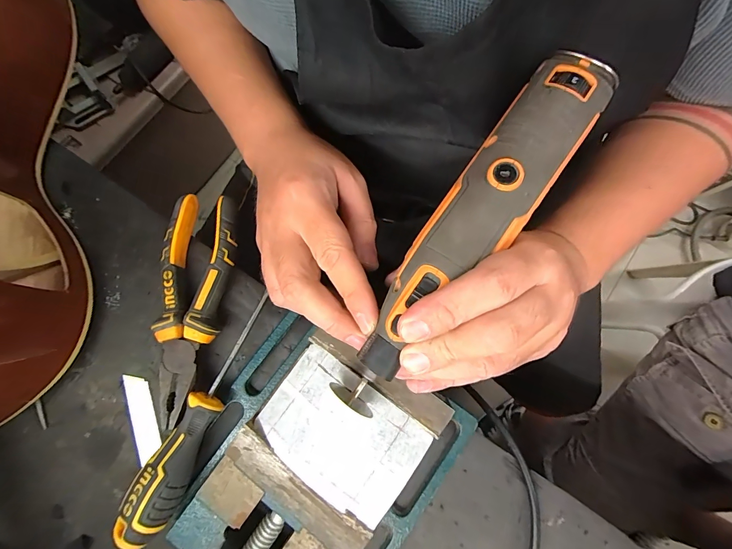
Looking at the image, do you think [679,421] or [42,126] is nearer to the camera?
[42,126]

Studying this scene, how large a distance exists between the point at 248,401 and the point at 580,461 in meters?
0.51

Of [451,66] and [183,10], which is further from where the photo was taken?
[183,10]

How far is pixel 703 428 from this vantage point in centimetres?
43.2

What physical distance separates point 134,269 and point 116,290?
22 mm

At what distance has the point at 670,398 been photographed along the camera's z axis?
465mm

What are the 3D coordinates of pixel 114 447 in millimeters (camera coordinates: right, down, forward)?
(-192, 132, 260)

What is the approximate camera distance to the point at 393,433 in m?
0.21

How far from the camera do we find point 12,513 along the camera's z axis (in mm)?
251

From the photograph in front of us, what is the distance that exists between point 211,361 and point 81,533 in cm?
14.9

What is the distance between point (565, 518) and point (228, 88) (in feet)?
1.41

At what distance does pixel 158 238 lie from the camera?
29.4 cm

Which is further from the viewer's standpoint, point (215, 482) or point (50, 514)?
point (50, 514)

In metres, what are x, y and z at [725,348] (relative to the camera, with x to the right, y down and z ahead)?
(0.480, 0.099, 0.454)

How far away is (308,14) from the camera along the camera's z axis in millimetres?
226

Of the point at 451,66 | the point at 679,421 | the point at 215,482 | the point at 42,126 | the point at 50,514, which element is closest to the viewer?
the point at 451,66

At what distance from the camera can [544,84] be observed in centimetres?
19.2

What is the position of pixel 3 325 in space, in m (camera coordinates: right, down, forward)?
(-0.221, 0.031, 0.208)

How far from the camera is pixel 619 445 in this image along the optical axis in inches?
19.26

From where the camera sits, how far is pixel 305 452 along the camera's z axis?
8.16 inches

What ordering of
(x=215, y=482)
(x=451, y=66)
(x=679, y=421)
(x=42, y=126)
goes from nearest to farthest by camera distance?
1. (x=451, y=66)
2. (x=215, y=482)
3. (x=42, y=126)
4. (x=679, y=421)

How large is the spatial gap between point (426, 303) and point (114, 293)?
0.26 meters

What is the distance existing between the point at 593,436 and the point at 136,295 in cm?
62.3
